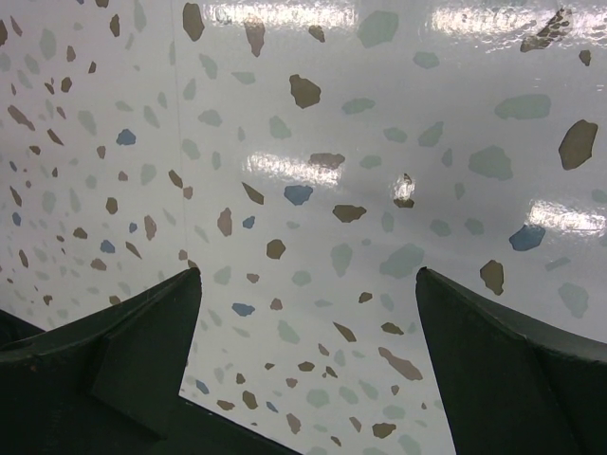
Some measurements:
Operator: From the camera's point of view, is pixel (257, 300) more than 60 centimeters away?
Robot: no
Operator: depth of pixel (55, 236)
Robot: 33.6 centimeters
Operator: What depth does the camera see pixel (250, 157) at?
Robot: 22.2 centimeters
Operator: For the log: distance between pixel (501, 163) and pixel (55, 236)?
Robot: 36.2 centimeters
